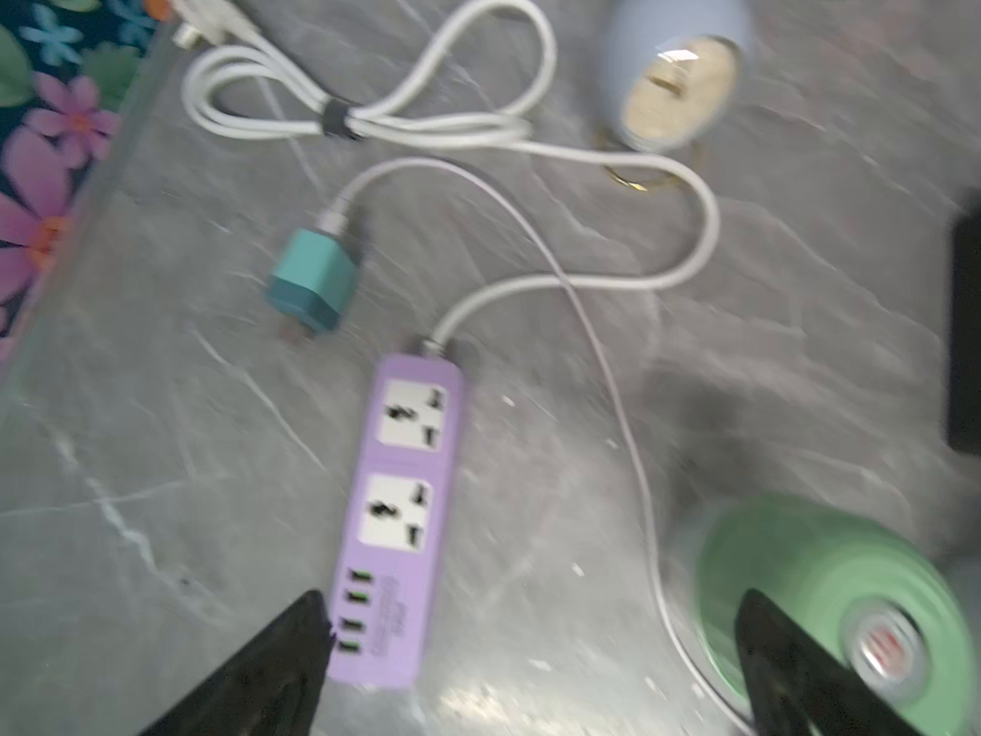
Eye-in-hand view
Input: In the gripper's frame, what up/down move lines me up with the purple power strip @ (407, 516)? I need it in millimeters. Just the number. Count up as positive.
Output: -77
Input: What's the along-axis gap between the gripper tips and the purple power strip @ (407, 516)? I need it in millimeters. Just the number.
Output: 106
